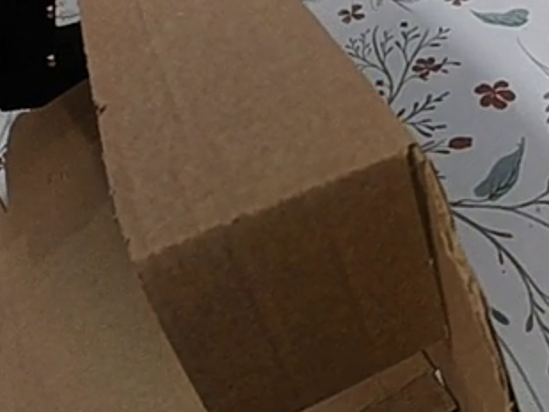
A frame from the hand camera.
how much farther is the spot at (537, 105) compared to the spot at (361, 325)
Report lengths in meters. -> approx. 0.130 meters
How far back from the lens is the spot at (523, 235)? Report lengths in meters. -> approx. 0.207 meters
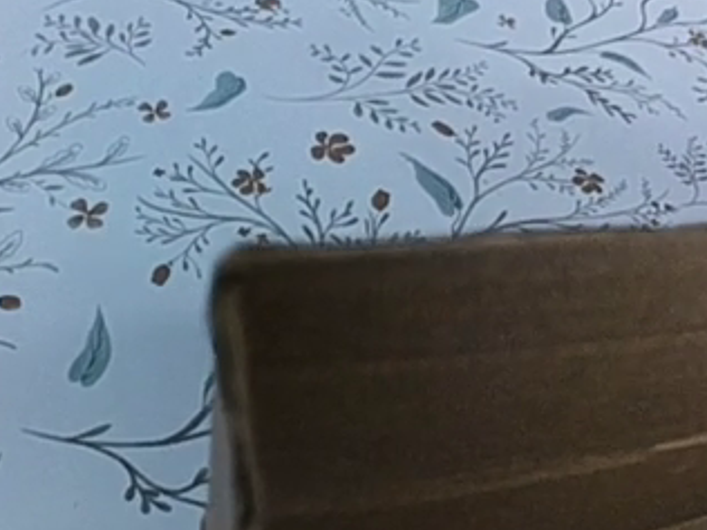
how much farther is the spot at (670, 110) compared to the spot at (130, 79)
Report lengths in meters. -> approx. 0.054 meters
How far back from the lens is the spot at (142, 488)? Report lengths in meters. -> approx. 0.196 meters
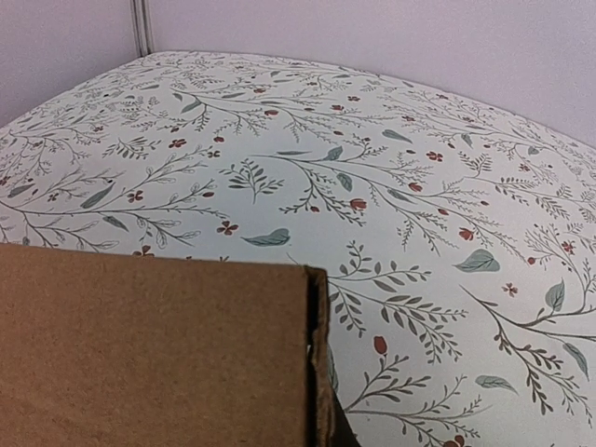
how much farther is the spot at (440, 101) compared to the spot at (460, 203)
Report lengths in meters. -> approx. 0.164 meters
How far back from the lens is the spot at (480, 226)? Report lengths in meters. -> approx. 0.199 meters
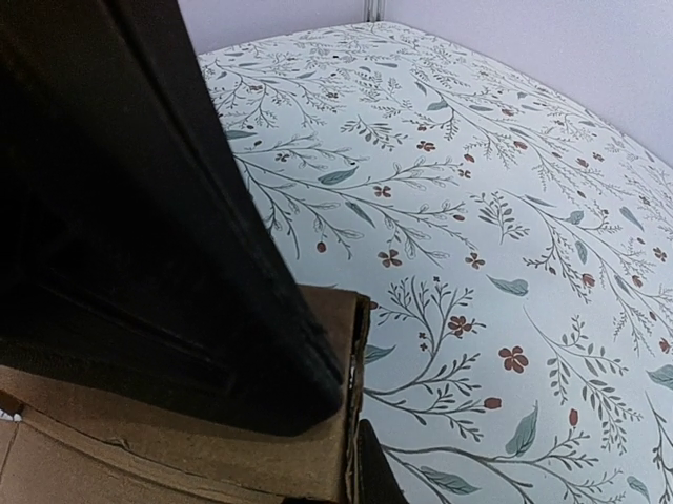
how much farther is the spot at (583, 287) compared to the spot at (489, 476)
Report lengths in meters. -> approx. 0.071 meters
How far back from the lens is the spot at (443, 200)? Report lengths in meters. -> approx. 0.251 meters
